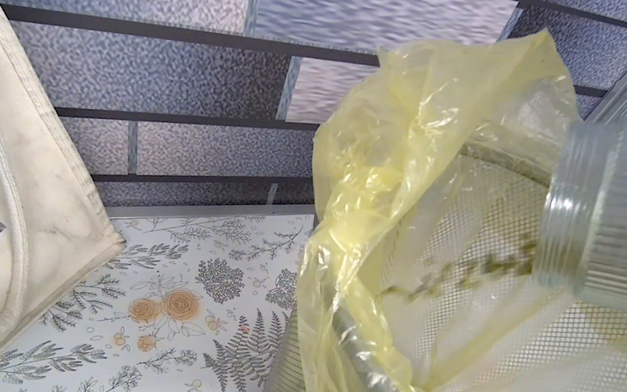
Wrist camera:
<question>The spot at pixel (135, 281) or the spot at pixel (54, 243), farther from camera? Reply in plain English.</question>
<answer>It's the spot at pixel (135, 281).</answer>
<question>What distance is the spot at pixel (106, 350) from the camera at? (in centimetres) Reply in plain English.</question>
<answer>Estimated at 37.8 centimetres.</answer>
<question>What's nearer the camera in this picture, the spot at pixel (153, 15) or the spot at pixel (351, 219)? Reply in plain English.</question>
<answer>That's the spot at pixel (351, 219).</answer>
